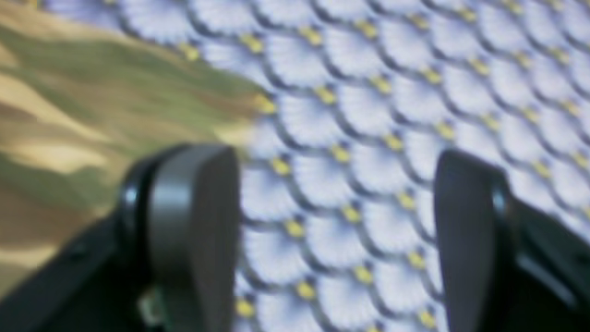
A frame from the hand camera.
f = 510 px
Which one is more distant from the lens: point (64, 137) or point (558, 79)?
point (558, 79)
Measure the cloth near (571, 67) to point (64, 137), straight line. Measure in millimeters. Just the number.
241
For this image, is the camera closer to point (354, 3) or not, when compared with point (108, 182)?
nope
Please verify whether the lens is less than 80 millimeters from point (78, 225).
nope
